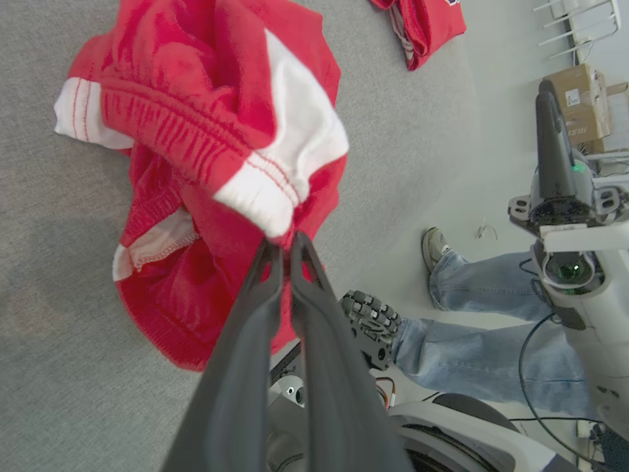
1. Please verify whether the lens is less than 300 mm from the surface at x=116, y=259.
yes
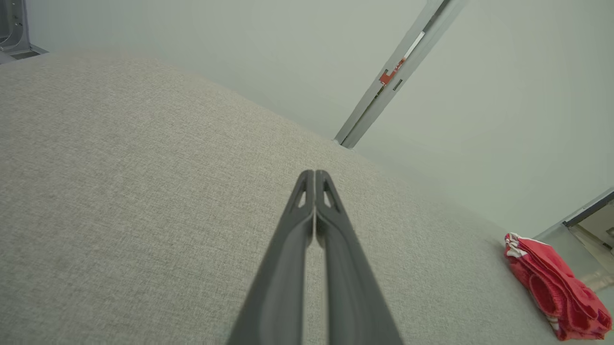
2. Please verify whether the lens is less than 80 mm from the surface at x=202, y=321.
no
